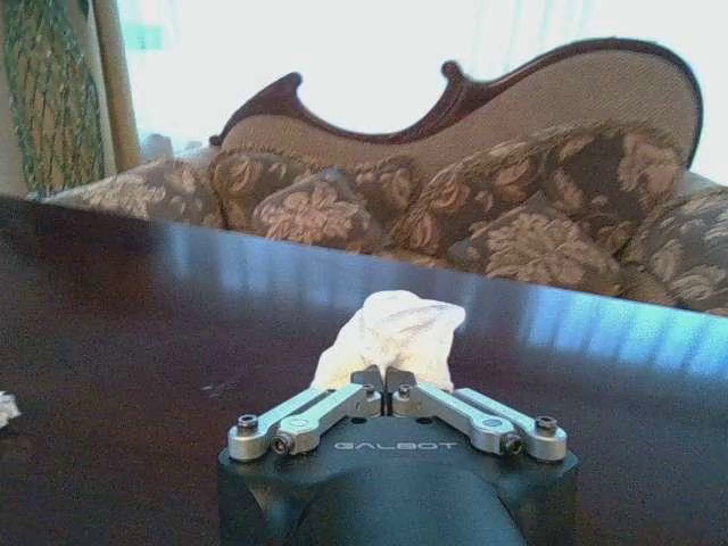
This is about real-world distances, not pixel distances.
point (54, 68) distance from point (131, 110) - 0.72 m
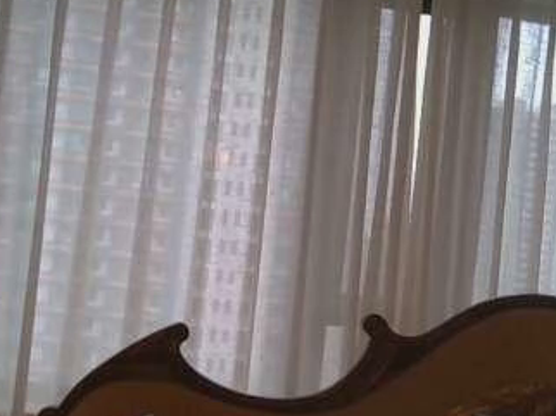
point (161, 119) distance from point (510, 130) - 1.35 m
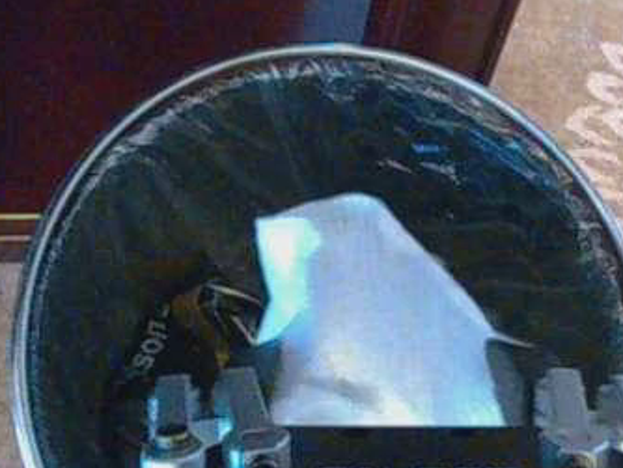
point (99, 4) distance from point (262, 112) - 0.26 m
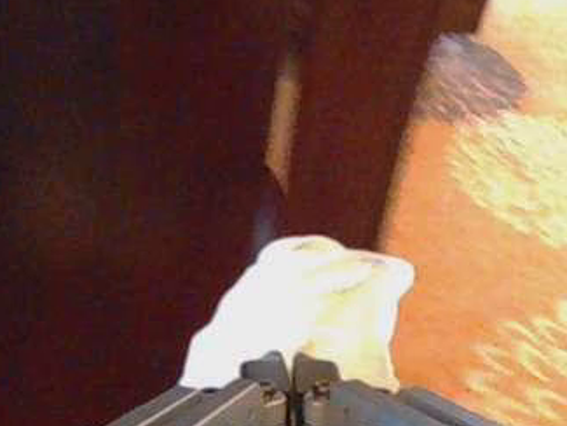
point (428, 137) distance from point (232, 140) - 0.43 m
